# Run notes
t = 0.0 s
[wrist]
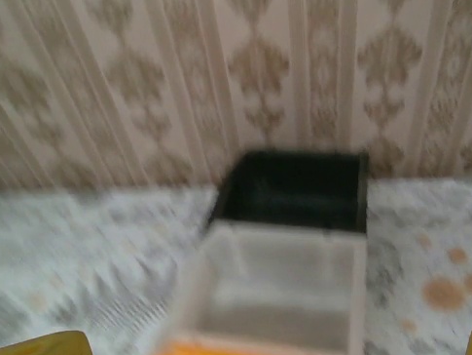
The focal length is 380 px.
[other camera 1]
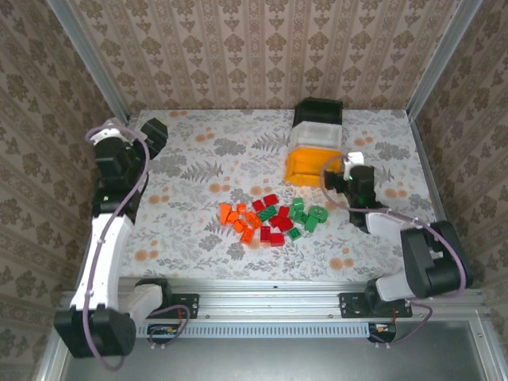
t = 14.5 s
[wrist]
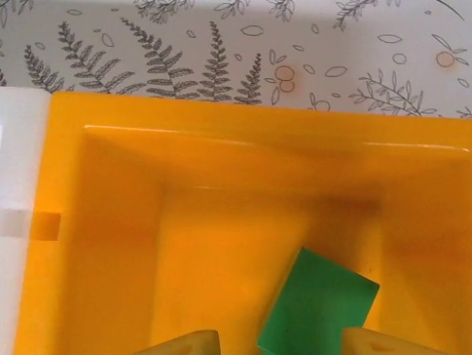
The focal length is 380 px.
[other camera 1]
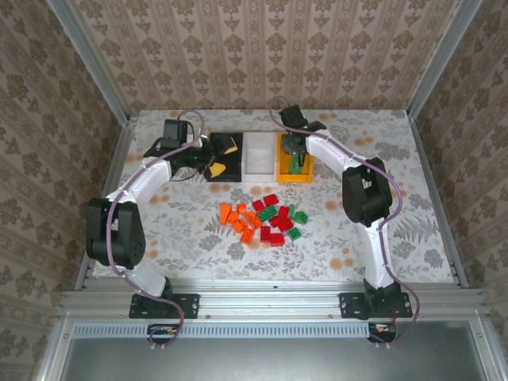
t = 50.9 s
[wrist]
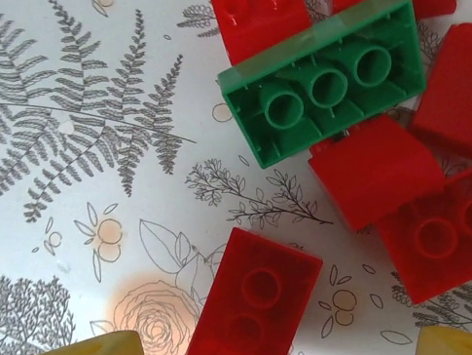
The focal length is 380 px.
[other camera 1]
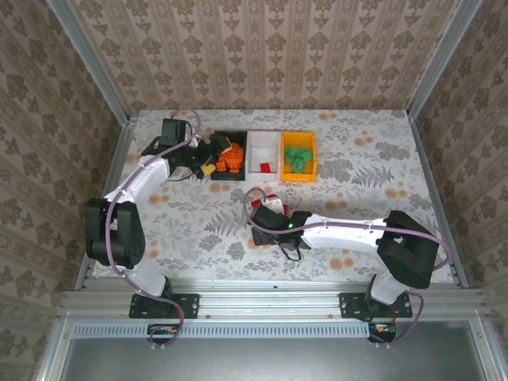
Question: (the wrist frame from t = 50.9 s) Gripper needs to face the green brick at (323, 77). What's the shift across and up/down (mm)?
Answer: right: 16 millimeters, up: 55 millimeters

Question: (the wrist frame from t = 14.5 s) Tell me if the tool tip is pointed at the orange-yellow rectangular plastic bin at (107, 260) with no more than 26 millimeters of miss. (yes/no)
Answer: no

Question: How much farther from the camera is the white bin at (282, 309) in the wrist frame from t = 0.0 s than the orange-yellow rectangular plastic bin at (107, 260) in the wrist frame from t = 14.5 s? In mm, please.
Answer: 270 millimeters

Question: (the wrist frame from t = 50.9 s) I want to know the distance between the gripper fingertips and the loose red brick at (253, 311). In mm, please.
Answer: 33 millimeters

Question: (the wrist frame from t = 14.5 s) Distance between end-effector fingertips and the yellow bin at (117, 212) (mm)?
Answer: 65 millimeters

